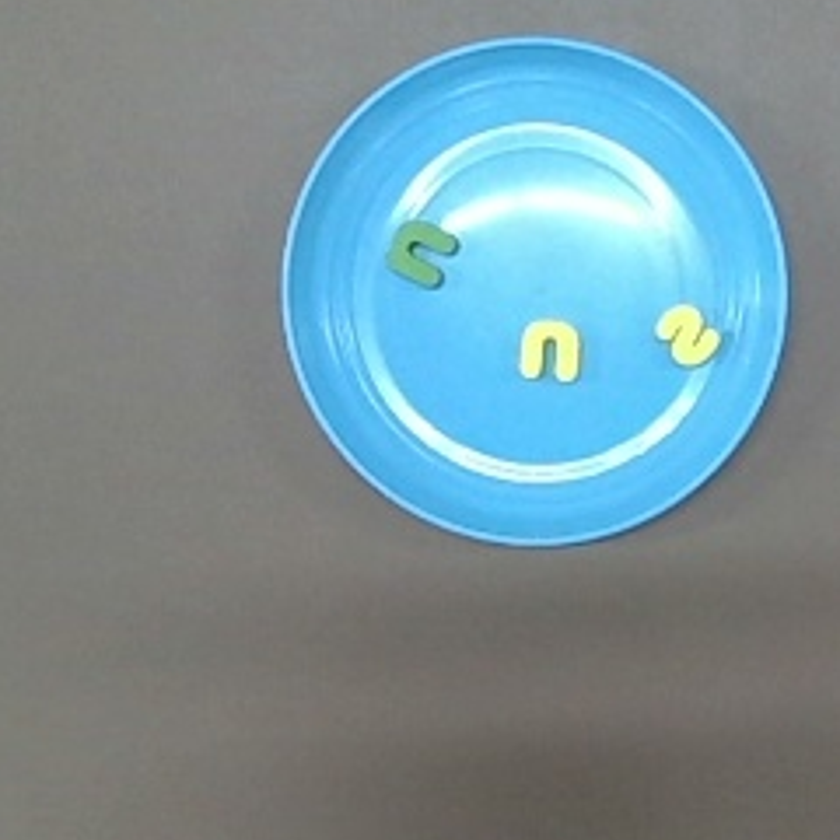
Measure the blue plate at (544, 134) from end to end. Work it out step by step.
Real size ≈ 19.9 cm
Opposite edges: (281, 294), (789, 294)
Size in pixels = 789 − 281 = 508 px
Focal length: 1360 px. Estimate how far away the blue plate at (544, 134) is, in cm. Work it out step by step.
Depth = focal length × real size / size in pixels = 1360 × 19.9 / 508 = 53.3 cm
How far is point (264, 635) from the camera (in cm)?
57.3
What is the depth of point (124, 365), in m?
0.560
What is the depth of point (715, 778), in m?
0.577
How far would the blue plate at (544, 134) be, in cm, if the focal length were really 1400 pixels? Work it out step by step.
Depth = focal length × real size / size in pixels = 1400 × 19.9 / 508 = 54.8 cm
